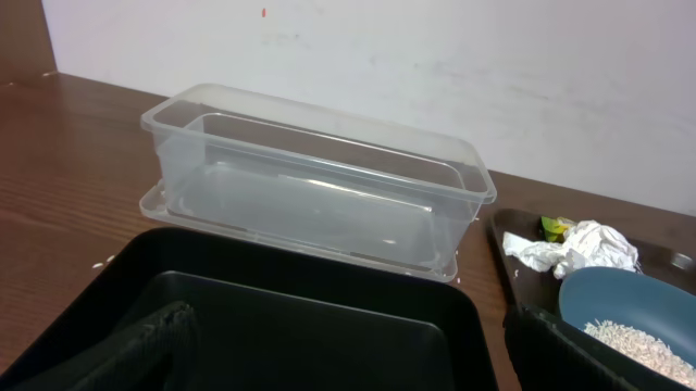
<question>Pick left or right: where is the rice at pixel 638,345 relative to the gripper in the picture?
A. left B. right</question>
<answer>B</answer>
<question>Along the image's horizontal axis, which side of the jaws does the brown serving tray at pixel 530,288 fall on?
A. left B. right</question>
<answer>B</answer>
